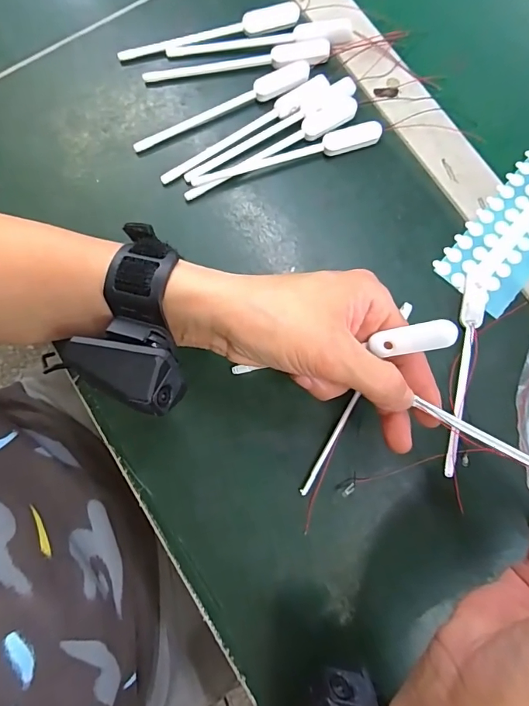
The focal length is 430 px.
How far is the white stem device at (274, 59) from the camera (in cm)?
33.4
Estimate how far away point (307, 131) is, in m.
0.319
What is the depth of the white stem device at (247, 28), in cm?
34.3
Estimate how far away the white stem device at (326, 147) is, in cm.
32.3
